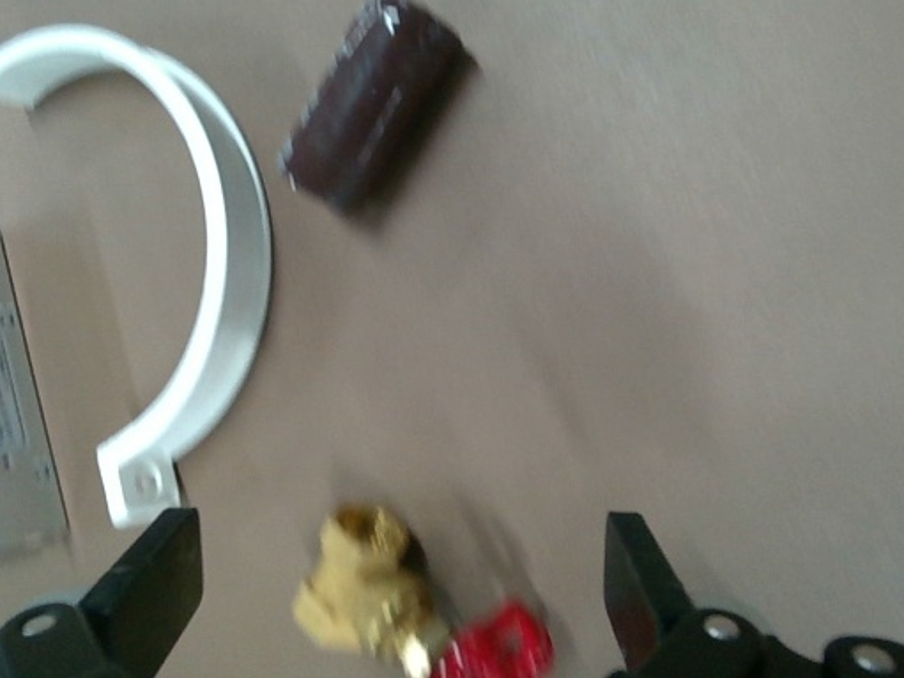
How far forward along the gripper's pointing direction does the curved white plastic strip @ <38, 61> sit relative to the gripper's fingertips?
Estimated 10.2 cm.
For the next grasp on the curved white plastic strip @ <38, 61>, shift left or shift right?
Left, judging by the image.
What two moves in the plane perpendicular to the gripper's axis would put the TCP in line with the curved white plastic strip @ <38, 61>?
To center the curved white plastic strip @ <38, 61> on the tool axis, the gripper moves 14.2 cm to the left and 13.9 cm up.
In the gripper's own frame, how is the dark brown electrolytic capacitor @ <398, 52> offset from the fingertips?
The gripper should go 0.3 cm to the left, 12.5 cm up and 3.7 cm forward.
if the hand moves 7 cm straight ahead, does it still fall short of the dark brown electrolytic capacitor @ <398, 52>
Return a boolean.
False
